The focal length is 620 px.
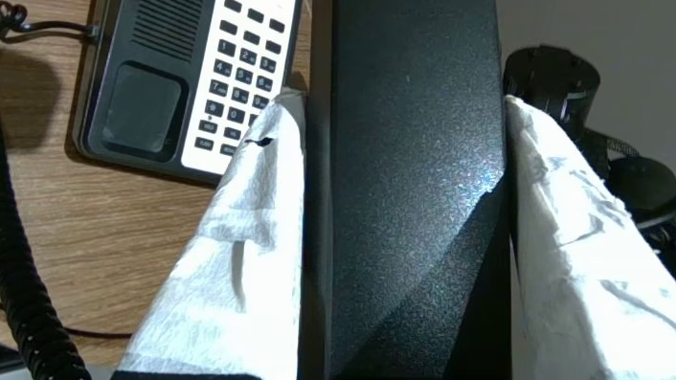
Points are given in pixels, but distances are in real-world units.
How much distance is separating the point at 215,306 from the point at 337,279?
2.4cm

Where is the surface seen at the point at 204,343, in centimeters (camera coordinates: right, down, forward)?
(-1.4, 1.6, 6.8)

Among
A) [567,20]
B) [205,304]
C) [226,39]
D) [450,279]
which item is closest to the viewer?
[205,304]

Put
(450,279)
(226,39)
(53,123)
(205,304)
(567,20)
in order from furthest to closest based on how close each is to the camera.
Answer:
(567,20)
(226,39)
(53,123)
(450,279)
(205,304)

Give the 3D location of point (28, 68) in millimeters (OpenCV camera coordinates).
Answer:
(-199, -78, 396)

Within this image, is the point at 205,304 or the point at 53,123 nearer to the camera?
the point at 205,304

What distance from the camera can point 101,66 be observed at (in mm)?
398

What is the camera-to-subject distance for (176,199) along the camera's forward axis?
47.5 cm

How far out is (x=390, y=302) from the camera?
92 millimetres

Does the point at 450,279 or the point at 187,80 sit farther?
the point at 187,80

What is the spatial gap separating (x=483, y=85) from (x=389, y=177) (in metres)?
0.02

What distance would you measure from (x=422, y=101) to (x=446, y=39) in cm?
1.2

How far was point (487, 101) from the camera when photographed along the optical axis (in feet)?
0.33

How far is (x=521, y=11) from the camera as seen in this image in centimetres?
96.7

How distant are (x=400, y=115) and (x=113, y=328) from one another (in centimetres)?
39.2

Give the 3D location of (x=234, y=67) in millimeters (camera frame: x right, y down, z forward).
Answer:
(-78, -93, 467)

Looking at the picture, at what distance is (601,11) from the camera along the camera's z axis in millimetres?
881

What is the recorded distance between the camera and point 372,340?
0.09 metres

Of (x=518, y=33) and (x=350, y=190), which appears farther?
(x=518, y=33)

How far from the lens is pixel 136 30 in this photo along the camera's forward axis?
0.41 metres

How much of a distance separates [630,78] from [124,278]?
729mm

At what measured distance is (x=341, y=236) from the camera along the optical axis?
93mm

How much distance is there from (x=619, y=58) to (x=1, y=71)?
78.7 cm
